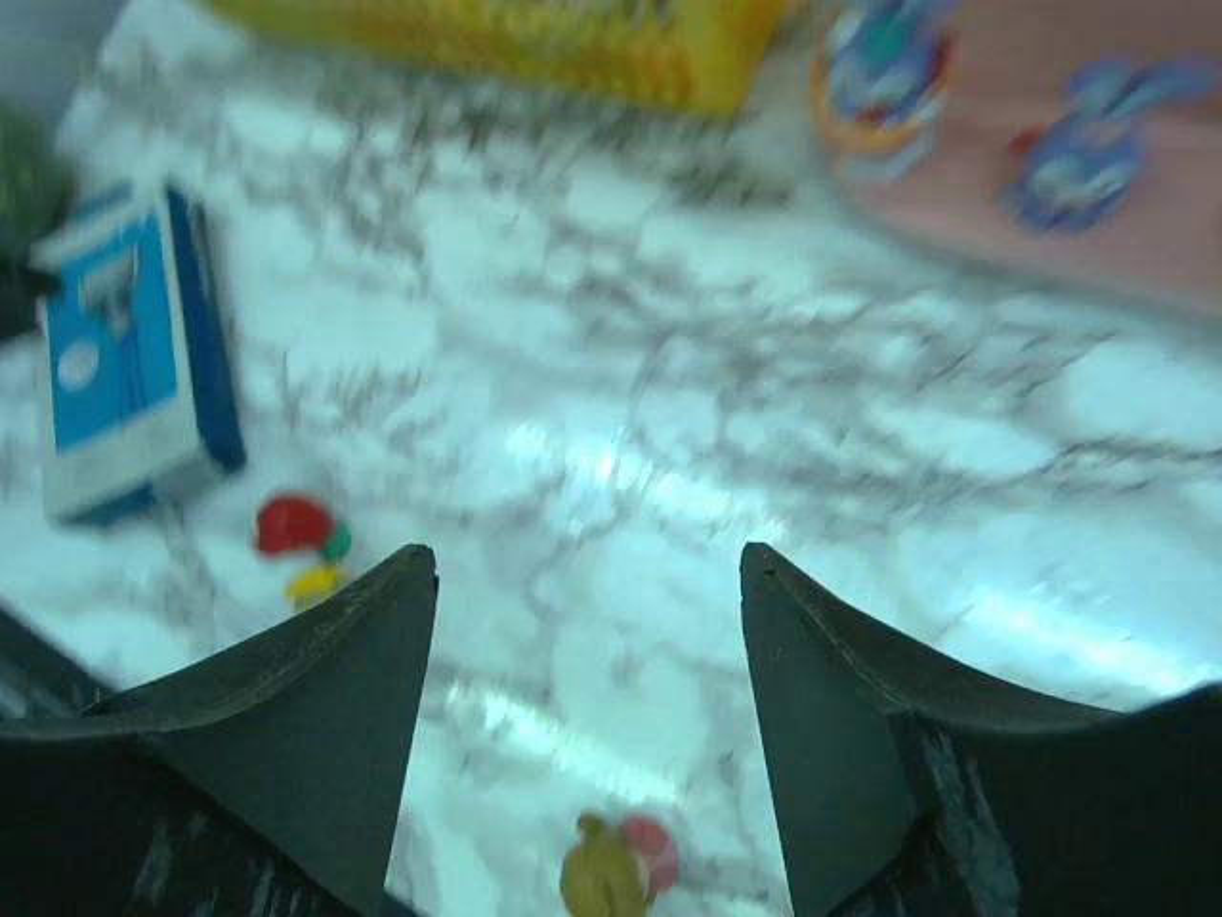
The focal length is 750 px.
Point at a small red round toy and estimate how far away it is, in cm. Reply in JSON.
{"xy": [291, 524], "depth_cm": 35.6}
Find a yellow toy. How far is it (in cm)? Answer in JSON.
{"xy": [329, 574], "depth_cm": 34.4}
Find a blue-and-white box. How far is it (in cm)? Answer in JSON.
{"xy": [138, 411], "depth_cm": 42.4}
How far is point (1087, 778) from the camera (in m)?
0.045
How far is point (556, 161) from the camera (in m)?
0.412
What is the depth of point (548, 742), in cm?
34.2
